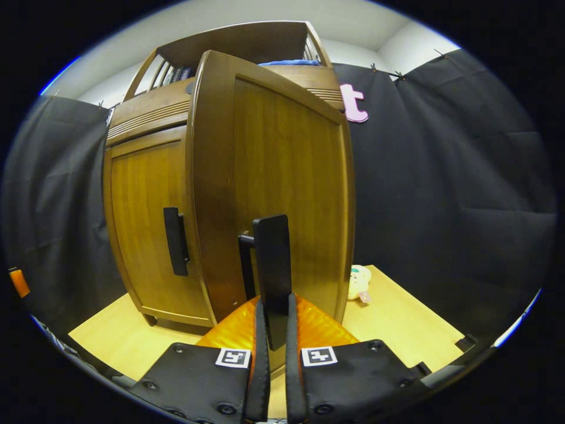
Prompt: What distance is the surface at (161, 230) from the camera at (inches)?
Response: 13 in

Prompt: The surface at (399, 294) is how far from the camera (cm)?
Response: 61 cm

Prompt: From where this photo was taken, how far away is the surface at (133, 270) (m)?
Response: 0.34 m

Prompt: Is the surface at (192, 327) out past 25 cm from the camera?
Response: yes

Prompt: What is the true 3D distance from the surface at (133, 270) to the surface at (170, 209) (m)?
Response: 0.25 m

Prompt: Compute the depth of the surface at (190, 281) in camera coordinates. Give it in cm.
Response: 36 cm

